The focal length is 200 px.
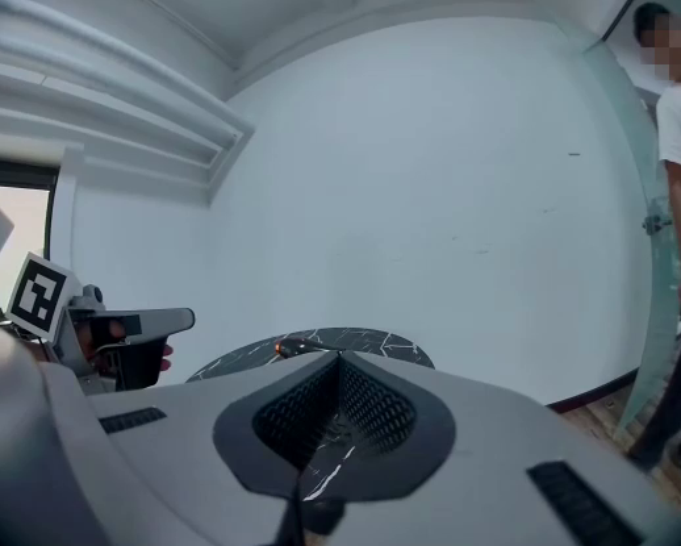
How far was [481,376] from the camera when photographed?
763 millimetres

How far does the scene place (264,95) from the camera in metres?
0.97

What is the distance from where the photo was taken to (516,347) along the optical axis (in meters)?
0.70

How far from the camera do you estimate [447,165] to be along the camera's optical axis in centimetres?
73.0

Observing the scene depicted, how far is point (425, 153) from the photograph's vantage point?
75.4cm

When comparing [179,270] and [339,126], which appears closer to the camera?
[339,126]

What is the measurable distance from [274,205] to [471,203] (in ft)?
3.22

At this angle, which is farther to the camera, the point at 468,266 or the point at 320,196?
the point at 320,196

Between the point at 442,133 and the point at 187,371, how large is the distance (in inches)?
76.59

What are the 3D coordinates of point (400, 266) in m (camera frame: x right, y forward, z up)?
(0.263, 0.848, 0.026)

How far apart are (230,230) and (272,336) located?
694 mm

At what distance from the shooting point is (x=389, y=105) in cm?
76.7

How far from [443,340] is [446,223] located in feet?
1.69

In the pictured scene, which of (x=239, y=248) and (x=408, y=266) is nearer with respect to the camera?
(x=408, y=266)

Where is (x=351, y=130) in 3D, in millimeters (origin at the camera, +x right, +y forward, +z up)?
(52, 843, 708)

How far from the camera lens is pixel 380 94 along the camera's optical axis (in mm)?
770

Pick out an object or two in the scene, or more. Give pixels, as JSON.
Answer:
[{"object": "glass door", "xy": [663, 274]}]

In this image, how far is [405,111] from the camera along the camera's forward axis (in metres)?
0.75
